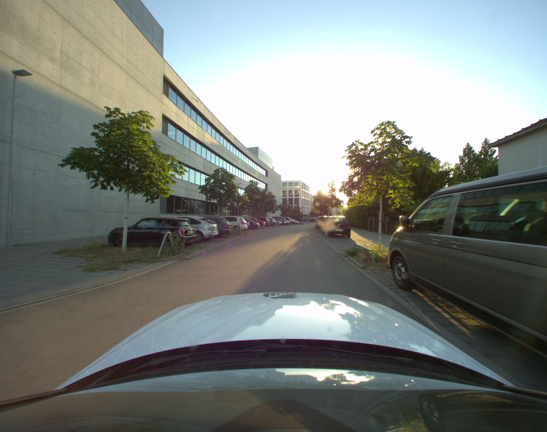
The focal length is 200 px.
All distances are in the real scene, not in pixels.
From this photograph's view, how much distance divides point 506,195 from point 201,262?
22.7ft

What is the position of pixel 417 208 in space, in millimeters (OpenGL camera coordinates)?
(2600, 110, -3790)

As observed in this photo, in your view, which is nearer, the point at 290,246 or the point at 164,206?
the point at 290,246

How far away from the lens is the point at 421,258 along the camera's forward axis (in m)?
3.50

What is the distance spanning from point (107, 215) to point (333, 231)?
14472mm

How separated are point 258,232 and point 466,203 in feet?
54.7

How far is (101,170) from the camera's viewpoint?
6777 mm

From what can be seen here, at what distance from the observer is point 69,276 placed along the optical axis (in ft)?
16.4

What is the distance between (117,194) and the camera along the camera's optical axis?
44.5ft

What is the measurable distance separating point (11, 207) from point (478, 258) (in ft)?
47.8

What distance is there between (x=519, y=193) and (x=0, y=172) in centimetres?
1486

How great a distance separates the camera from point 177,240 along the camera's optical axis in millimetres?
7791

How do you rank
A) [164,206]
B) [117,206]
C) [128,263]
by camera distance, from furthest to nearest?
[164,206], [117,206], [128,263]

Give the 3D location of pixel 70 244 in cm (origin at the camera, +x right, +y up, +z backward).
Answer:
(-926, -130, -915)

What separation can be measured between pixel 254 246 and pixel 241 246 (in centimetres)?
79

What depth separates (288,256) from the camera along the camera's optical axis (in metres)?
7.41

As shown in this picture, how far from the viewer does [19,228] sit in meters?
8.76

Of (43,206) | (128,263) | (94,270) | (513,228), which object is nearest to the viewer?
(513,228)

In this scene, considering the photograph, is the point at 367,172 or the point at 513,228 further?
the point at 367,172

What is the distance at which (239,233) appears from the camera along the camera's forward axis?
654 inches

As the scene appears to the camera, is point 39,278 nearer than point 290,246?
Yes

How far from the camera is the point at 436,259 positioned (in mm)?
3024

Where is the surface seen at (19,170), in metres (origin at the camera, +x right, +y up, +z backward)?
(-10.99, 1.88, -8.74)
